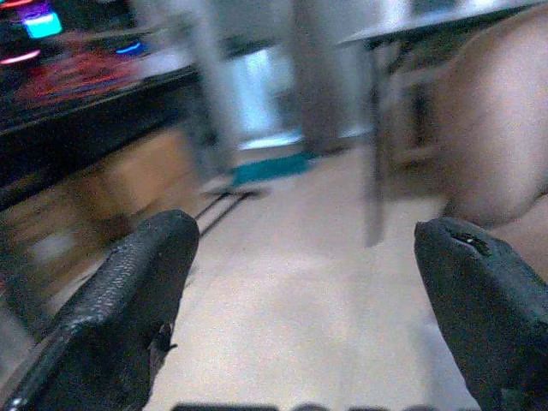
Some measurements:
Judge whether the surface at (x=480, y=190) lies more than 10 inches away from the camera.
Yes.
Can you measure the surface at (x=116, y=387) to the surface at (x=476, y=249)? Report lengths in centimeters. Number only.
7.7
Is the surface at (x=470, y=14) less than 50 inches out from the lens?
Yes.
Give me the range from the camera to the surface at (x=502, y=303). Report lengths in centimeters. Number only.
6.3
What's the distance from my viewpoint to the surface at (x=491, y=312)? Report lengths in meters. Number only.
0.066
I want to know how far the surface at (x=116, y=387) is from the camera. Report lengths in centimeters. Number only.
6.3
